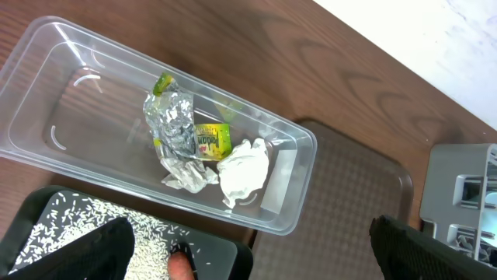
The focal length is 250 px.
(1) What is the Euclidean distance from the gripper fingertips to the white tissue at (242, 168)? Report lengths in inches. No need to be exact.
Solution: 10
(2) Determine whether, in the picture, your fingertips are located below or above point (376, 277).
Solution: above
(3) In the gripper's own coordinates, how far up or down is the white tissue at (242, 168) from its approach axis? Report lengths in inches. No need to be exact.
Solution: 5 down
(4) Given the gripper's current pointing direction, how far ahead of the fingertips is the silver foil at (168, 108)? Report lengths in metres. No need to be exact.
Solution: 0.19
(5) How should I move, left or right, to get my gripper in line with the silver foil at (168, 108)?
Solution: left
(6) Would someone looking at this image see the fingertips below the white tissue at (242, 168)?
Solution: yes
